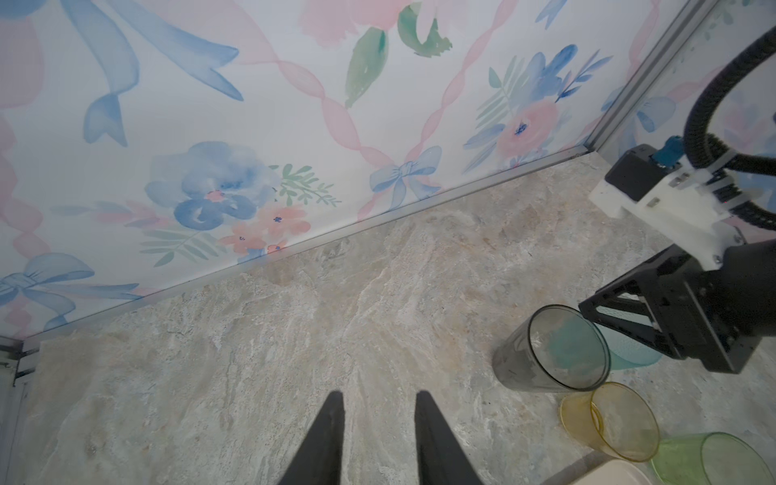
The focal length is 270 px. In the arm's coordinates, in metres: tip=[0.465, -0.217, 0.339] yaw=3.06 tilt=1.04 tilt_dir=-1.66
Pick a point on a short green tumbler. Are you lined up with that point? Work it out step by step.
Short green tumbler: pixel (677, 460)
Spot straight below the gripper: (380, 425)
Error right in the image ~ 0.347 m
Error up in the image ~ -0.036 m
Image right, in the arm's axes = (cos(yaw), sin(yaw)) = (cos(3.06), sin(3.06)) = (-0.997, 0.082)
Image up, in the arm's axes = (-sin(yaw), cos(yaw)) = (-0.082, -0.997)
Move = error right * image right + error up * image up = 0.347 * (-0.997, 0.082) + (-0.036) * (-0.082, -0.997) = (-0.343, 0.064) m
New position = tip + move = (0.465, -0.217) + (-0.343, 0.064) = (0.122, -0.153) m
Distance to move = sqrt((-0.343)**2 + 0.064**2) = 0.349 m
Lined up (within 0.02 m)? 0.349 >= 0.02, so no
